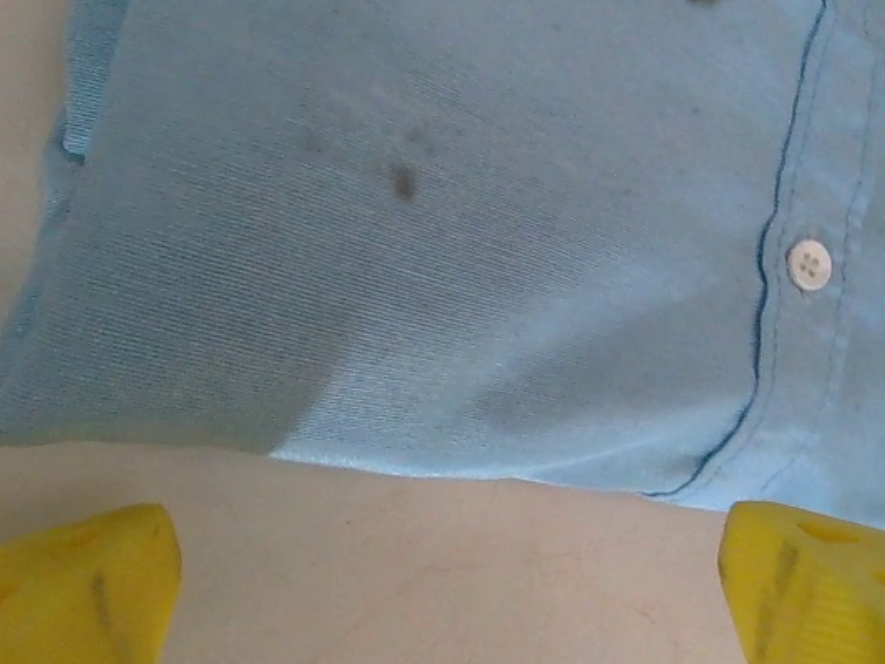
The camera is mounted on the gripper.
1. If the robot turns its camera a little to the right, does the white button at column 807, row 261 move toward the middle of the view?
Yes.
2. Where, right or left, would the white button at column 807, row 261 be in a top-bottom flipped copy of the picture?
Right.
